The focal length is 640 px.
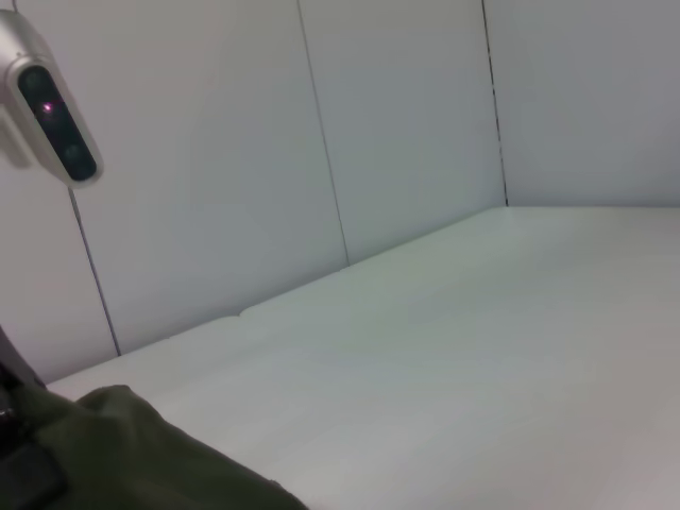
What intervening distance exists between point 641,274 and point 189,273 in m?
0.578

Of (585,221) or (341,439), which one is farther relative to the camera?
(585,221)

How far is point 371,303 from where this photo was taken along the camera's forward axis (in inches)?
32.89

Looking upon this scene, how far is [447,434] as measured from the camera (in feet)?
1.597

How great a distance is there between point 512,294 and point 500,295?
13 mm

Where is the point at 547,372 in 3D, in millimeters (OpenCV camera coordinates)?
(171, 98, 551)

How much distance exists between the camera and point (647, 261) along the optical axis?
30.54 inches

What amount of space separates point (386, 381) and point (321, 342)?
15.3cm

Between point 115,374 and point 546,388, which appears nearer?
point 546,388

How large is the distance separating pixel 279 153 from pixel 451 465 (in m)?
0.627

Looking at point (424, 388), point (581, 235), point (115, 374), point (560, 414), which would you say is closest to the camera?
point (560, 414)

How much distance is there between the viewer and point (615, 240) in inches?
34.90

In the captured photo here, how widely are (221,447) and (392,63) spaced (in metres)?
0.744

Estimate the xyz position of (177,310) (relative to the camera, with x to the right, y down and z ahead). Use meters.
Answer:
(-0.234, 0.074, 0.895)

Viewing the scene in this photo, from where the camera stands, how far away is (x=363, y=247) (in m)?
1.081

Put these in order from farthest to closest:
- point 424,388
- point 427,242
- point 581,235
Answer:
1. point 427,242
2. point 581,235
3. point 424,388

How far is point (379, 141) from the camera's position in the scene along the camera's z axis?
3.537 feet

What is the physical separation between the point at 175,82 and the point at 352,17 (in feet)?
1.040

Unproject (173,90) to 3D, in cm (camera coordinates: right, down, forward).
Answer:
(-23.1, -22.3, 86.5)

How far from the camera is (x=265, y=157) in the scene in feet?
3.129

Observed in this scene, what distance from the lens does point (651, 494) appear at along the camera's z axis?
0.376 meters

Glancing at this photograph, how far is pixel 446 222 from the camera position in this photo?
118.5 centimetres
